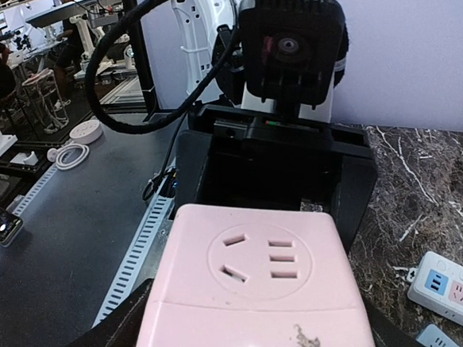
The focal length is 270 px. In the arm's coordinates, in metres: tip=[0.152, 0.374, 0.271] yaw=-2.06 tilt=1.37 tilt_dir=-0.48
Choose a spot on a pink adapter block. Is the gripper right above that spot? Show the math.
Pink adapter block: pixel (248, 277)
Going straight down, the gripper lands at: (247, 295)
Gap right in the picture: about 0.002 m
Gap up in the picture: about -0.008 m (measured parallel to the ground, though from here the point appears above the landing spot)
Picture right, in the arm's axes = (cos(yaw), sin(yaw)) = (cos(-2.06), sin(-2.06)) = (-0.470, -0.883)
Picture up, in the arm's axes = (-sin(yaw), cos(yaw)) = (0.883, -0.470)
Move = gap right * picture right + gap up * picture up = 0.002 * (-0.470, -0.883) + (-0.008) * (0.883, -0.470) = (-0.008, 0.002) m
Goal = tip + move = (0.152, 0.374) + (-0.008, 0.002) = (0.144, 0.376) m
Length of the move = sqrt((-0.008)^2 + 0.002^2) = 0.008 m
Lined up (within 0.02 m)? 0.008 < 0.02, so yes
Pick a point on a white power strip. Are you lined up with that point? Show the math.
White power strip: pixel (445, 287)
Going straight down, the gripper lands at: (247, 295)
Gap right in the picture: about 0.265 m
Gap up in the picture: about 0.069 m
Picture right, in the arm's axes = (cos(yaw), sin(yaw)) = (cos(-2.06), sin(-2.06)) = (-0.470, -0.883)
Picture up, in the arm's axes = (-sin(yaw), cos(yaw)) = (0.883, -0.470)
Move = gap right * picture right + gap up * picture up = 0.265 * (-0.470, -0.883) + 0.069 * (0.883, -0.470) = (-0.064, -0.266) m
Goal = tip + move = (0.152, 0.374) + (-0.064, -0.266) = (0.088, 0.108) m
Length of the move = sqrt((-0.064)^2 + (-0.266)^2) = 0.274 m
Lined up (within 0.02 m)? 0.274 >= 0.02, so no
